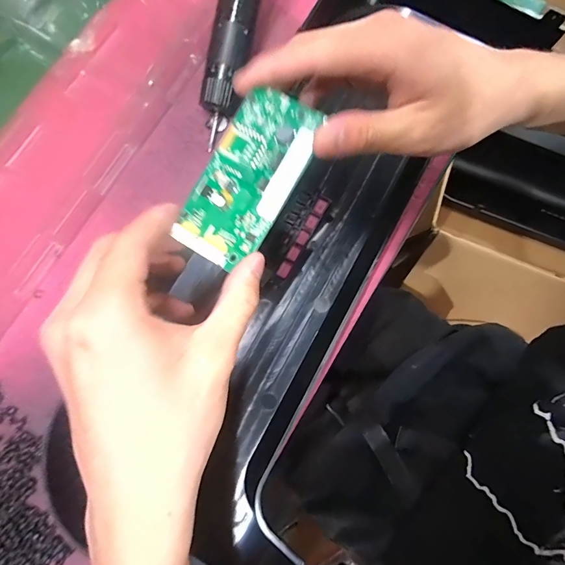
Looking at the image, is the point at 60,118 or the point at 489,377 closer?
the point at 60,118

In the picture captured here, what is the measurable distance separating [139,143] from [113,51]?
93mm

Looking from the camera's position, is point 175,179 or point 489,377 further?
point 489,377

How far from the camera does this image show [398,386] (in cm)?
45.1

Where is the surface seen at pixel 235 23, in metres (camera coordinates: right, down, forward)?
(-0.037, -0.203, 0.293)

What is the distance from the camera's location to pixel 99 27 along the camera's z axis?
0.340m

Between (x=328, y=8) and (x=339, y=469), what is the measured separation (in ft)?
1.562

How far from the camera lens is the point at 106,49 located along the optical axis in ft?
1.097

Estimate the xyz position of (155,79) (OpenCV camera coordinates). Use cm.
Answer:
(-11.1, -17.8, 32.9)

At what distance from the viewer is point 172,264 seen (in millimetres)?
210

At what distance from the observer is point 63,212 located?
0.298 meters

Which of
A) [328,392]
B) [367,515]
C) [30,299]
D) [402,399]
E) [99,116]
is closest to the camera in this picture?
[30,299]

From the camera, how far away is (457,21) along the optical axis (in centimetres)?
33.5

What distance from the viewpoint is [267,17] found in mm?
341

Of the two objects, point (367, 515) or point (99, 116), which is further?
point (367, 515)

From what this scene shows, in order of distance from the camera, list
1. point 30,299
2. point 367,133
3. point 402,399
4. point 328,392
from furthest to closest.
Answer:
point 328,392 → point 402,399 → point 30,299 → point 367,133

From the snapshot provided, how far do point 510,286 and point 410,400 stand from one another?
0.272 m

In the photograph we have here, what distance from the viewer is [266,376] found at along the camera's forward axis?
28.2 centimetres

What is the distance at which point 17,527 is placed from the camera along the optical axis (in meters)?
0.250

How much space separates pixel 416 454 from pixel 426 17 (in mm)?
429

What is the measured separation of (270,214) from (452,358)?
1.133 ft

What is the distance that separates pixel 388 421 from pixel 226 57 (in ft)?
1.319

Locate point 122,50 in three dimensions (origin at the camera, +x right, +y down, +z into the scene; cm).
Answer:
(-14.3, -20.7, 33.5)
